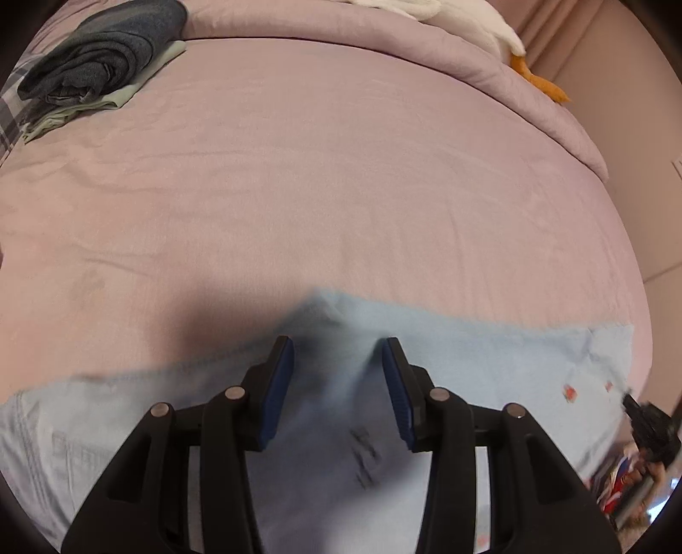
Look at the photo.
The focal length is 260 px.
Operator: Is the spot at (319,182) further back in the scene than the spot at (394,321)?
Robot: Yes
Operator: Is the spot at (427,86) further back in the scene than the spot at (296,168)?
Robot: Yes
Operator: Is the spot at (300,125) further back in the scene than the spot at (220,265)?
Robot: Yes
Operator: How far is the spot at (391,164) from me, looking through this camera in centimeters? Tell me briefly.
Robot: 19.1 cm.
Operator: Using depth, how far is the spot at (391,164) from the spot at (319,182) in centimeters? Answer in a sentence.
Robot: It comes to 6.5 cm.
